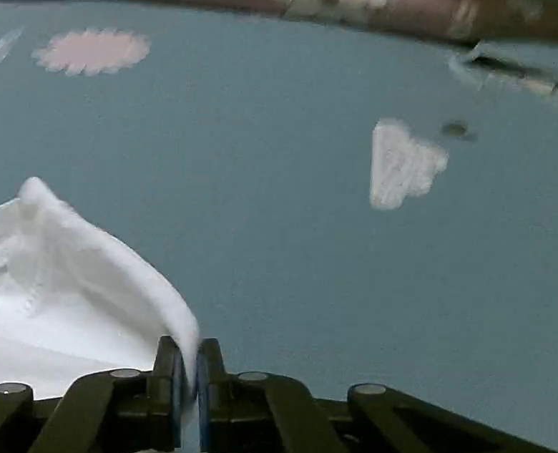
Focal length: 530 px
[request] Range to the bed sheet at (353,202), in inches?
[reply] Approx. 16.3 inches
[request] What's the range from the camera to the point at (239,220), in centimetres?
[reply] Approx. 38.4 centimetres
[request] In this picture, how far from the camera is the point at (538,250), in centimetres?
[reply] Approx. 39.2 centimetres
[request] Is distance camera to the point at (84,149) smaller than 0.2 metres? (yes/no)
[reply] No
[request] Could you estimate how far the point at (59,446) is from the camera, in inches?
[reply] Approx. 2.7 inches
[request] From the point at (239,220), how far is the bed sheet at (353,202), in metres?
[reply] Approx. 0.093 metres
